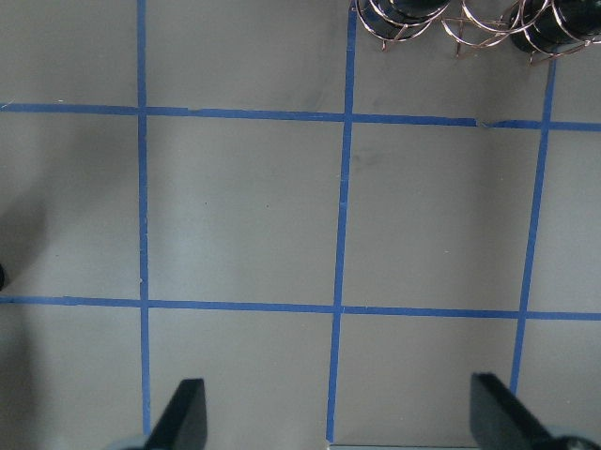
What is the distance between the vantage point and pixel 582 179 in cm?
52.9

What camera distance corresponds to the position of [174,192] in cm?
52.8

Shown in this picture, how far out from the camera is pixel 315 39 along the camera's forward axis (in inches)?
19.75

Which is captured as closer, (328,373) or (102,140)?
(102,140)

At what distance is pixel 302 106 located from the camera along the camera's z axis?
0.513 metres

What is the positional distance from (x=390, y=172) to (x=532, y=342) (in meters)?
0.291

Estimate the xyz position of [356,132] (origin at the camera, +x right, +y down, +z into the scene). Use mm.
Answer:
(60, -107, 518)

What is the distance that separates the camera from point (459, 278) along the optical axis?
1.795 feet

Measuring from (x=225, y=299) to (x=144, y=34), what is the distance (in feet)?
1.084

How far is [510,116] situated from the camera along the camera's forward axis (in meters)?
0.517

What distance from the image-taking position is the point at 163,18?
19.56 inches

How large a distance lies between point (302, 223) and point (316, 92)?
0.517 ft

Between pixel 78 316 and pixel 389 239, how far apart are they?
0.405 metres

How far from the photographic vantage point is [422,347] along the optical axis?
56.1cm

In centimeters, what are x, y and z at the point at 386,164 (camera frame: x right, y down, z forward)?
(9.7, -7.0, 52.4)

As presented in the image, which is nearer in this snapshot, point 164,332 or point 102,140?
point 102,140

